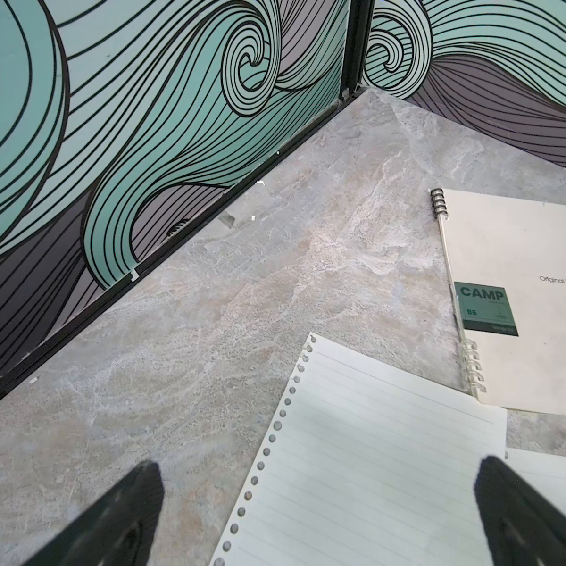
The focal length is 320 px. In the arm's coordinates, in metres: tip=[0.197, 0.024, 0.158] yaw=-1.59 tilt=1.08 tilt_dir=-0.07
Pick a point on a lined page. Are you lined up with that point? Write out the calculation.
Lined page: at (360, 482)
Where the gripper would land, going straight down: (298, 500)
Gap right in the image: about 0.045 m
Gap up in the image: about 0.011 m
Image right, in the arm's axes = (cos(yaw), sin(yaw)) = (cos(-1.59), sin(-1.59)) = (-0.019, -1.000)
Image up, in the arm's axes = (-sin(yaw), cos(yaw)) = (1.000, -0.019)
Move = gap right * image right + gap up * image up = 0.045 * (-0.019, -1.000) + 0.011 * (1.000, -0.019) = (0.010, -0.045) m
Target = tip + move = (0.197, 0.024) + (0.010, -0.045) = (0.207, -0.021) m
Distance to move = sqrt(0.010^2 + (-0.045)^2) = 0.046 m
Lined up (within 0.02 m)? 0.046 >= 0.02, so no
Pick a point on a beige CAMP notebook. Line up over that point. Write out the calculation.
Beige CAMP notebook: at (552, 348)
Where the gripper would land, going straight down: (298, 500)
Gap right in the image: about 0.241 m
Gap up in the image: about 0.116 m
Image right, in the arm's axes = (cos(yaw), sin(yaw)) = (cos(-1.59), sin(-1.59)) = (-0.019, -1.000)
Image up, in the arm's axes = (-sin(yaw), cos(yaw)) = (1.000, -0.019)
Move = gap right * image right + gap up * image up = 0.241 * (-0.019, -1.000) + 0.116 * (1.000, -0.019) = (0.111, -0.243) m
Target = tip + move = (0.197, 0.024) + (0.111, -0.243) = (0.308, -0.219) m
Distance to move = sqrt(0.111^2 + (-0.243)^2) = 0.267 m
Lined up already (within 0.02 m)? 0.267 >= 0.02, so no
